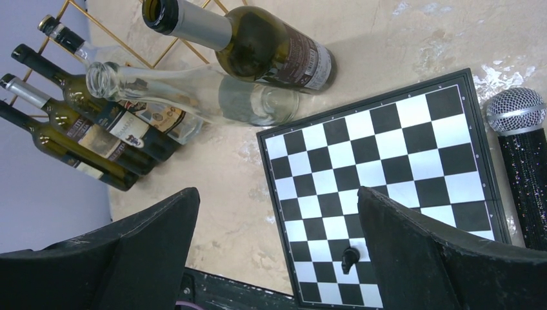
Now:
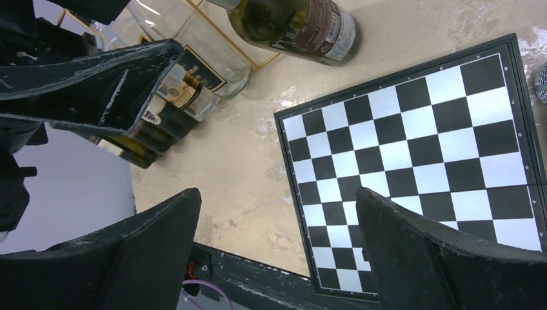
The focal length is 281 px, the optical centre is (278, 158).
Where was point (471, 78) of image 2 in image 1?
[435, 105]
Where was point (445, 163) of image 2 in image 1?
[415, 181]
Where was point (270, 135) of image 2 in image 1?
[253, 158]
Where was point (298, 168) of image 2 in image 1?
[280, 186]
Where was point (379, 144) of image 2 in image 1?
[356, 163]
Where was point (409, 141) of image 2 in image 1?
[382, 161]
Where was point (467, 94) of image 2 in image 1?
[432, 119]
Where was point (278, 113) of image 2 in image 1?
[260, 133]
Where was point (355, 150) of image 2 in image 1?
[333, 169]
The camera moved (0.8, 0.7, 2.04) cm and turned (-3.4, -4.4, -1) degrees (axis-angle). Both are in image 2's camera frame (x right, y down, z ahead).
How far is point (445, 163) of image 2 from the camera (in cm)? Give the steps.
In image 1: (415, 181)
Lens distortion: small
Corrected for the turn = (415, 181) rotated by (3.4, 4.4, 1) degrees = (442, 168)
Disparity in y = 168 - 163 = 5 px, too small to triangulate
Estimated depth ≈ 33.6 cm
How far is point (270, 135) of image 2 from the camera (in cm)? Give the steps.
In image 1: (253, 158)
Lens distortion: small
Corrected for the turn = (253, 158) rotated by (3.4, 4.4, 1) degrees = (275, 141)
Disparity in y = 141 - 135 = 6 px, too small to triangulate
Estimated depth ≈ 50.5 cm
